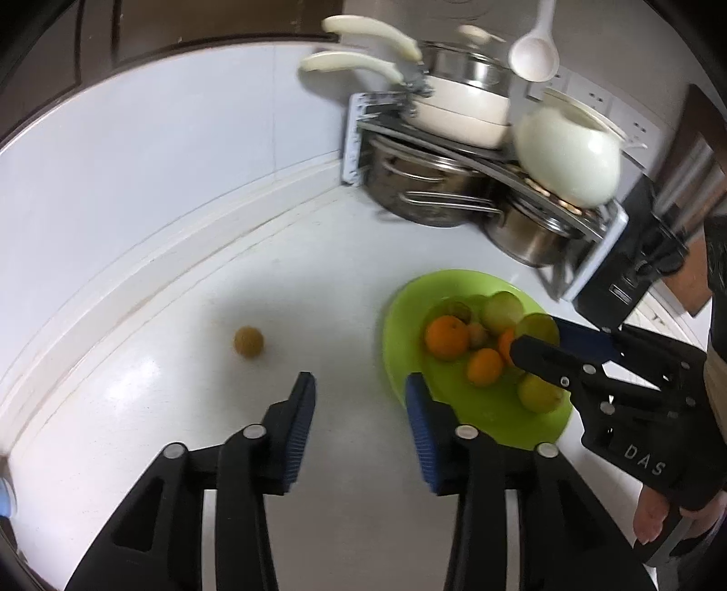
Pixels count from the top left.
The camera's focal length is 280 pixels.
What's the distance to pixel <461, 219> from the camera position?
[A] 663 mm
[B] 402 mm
[B]
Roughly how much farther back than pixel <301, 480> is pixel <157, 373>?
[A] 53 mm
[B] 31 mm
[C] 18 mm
[B]
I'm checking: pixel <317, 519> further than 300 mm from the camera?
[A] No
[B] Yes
[A]
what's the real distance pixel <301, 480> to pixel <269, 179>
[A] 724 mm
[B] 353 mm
[B]
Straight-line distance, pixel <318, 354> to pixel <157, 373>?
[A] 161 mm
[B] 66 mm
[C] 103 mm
[A]
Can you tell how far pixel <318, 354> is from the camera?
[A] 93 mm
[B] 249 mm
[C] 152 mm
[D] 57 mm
[B]
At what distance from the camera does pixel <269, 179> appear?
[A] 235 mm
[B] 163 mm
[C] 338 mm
[C]
